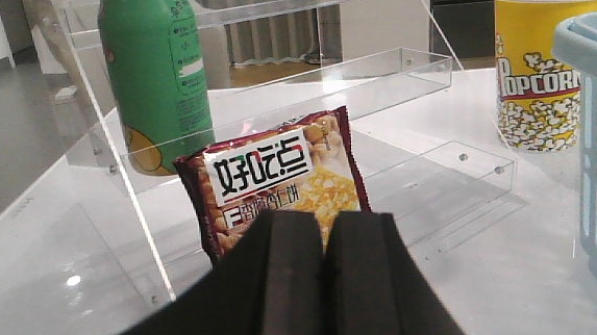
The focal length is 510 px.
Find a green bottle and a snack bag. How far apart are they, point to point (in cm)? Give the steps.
Green bottle: at (152, 42), depth ≈ 34.2 cm
Snack bag: at (279, 180), depth ≈ 37.0 cm
Offset in the image plane ≈ 12.6 cm
Depth offset = 37.0 − 34.2 = 2.8 cm
Total distance = √(offset in the image plane² + depth offset²) = √(12.6² + 2.8²) = 12.9 cm
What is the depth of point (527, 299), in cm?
37.4
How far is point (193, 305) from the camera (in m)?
0.078
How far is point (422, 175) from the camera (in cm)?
56.6
